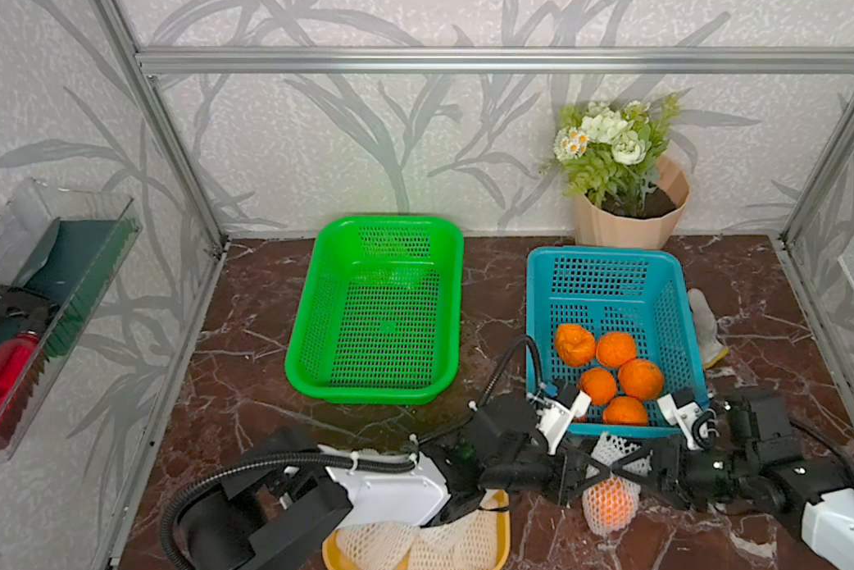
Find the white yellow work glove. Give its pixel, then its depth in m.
(712, 349), 1.047 m
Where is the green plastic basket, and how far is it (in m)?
(376, 314), 1.093 m
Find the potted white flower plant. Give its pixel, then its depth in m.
(615, 173), 0.936 m
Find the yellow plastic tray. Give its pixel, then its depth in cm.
(337, 559), 82.1 cm
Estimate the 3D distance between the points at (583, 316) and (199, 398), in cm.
67.3
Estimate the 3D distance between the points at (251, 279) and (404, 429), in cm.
45.2
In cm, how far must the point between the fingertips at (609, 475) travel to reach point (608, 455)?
2.8
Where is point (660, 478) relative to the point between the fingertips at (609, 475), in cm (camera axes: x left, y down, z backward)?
-4.8, -1.7, 6.8
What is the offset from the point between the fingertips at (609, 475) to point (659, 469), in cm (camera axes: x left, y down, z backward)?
-4.5, -2.9, 7.0
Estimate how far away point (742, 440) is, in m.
0.684
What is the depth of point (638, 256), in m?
1.057
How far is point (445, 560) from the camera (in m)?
0.811
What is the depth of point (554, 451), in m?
0.750
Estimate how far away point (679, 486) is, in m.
0.703
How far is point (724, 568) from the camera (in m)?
0.834
